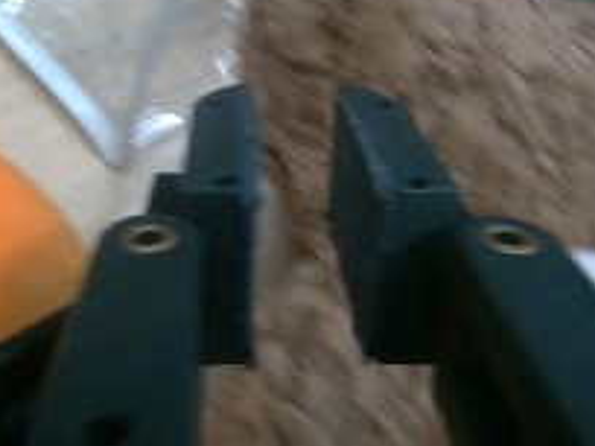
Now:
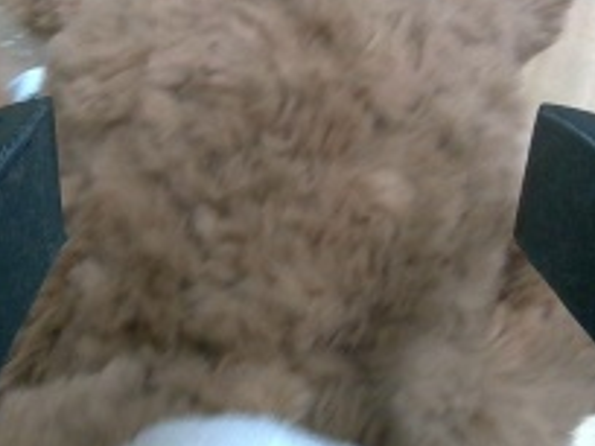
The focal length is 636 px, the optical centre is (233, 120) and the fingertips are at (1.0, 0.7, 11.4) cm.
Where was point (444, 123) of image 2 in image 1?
out of view
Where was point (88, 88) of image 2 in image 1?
[461, 59]
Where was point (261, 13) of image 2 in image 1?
[594, 48]
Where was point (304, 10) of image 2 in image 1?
out of view
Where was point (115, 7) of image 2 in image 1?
[475, 9]
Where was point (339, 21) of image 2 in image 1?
out of view
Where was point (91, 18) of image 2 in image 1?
[457, 11]
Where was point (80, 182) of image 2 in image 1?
[441, 118]
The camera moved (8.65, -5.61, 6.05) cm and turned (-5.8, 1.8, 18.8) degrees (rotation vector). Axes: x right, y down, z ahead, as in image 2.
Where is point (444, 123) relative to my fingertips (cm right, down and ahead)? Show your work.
In image 1: out of view, so can't triangulate
Depth ≈ 13.4 cm
Right of the camera = (x − centre x) × depth / focal length = (444 − 233) × 13.4 / 636 = 4.4 cm
Down from the camera = (y − centre y) × depth / focal length = (123 − 120) × 13.4 / 636 = 0.1 cm
Offset = (right, down, depth) − fingertips = (4.4, 0.1, 13.4) − (1.0, 0.7, 11.4) = (3.4, -0.6, 2.0) cm
Would the fingertips close on that exact spot? no
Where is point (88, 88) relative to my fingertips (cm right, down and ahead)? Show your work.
In image 1: (461, 59)
Lens distortion: small
Without the rotation = (461, 59) rotated by (5.8, -1.8, -18.8) degrees = (401, -73)
Disparity in x = 401 − 88 = 313 px
Pixels from centre = 401 − 233 = 168 px
Depth = (focal length × move right − pixels from centre × move ahead) / disparity = (636 × 8.65 − 168 × 6.05) / 313 = (5501.4 − 1016.4) / 313 = 4485 / 313 = 14.3 cm
Right of the camera = (x − centre x) × depth / focal length = (88 − 233) × 14.3 / 636 = -3.3 cm
Down from the camera = (y − centre y) × depth / focal length = (88 − 120) × 14.3 / 636 = -0.7 cm
Offset = (right, down, depth) − fingertips = (-3.3, -0.7, 14.3) − (1.0, 0.7, 11.4) = (-4.3, -1.4, 2.9) cm
Would the fingertips close on that exact spot? no
